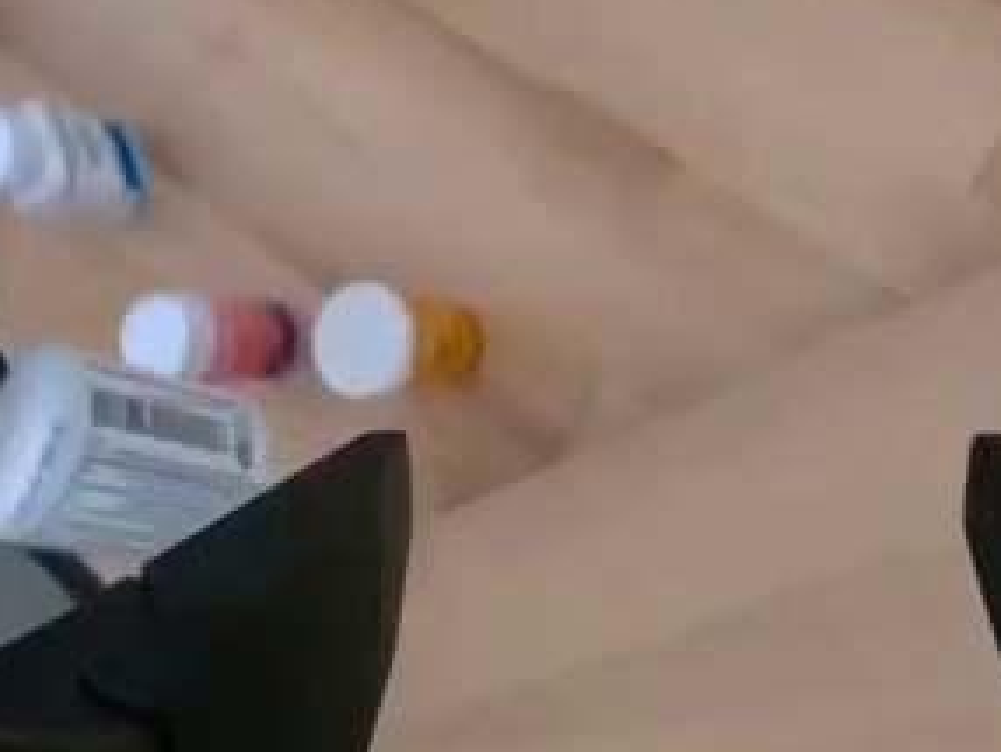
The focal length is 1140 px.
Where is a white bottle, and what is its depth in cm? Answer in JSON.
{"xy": [99, 459], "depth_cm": 28.0}
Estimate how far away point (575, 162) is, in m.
0.489
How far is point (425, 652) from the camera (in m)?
0.450
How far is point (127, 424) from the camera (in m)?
0.287
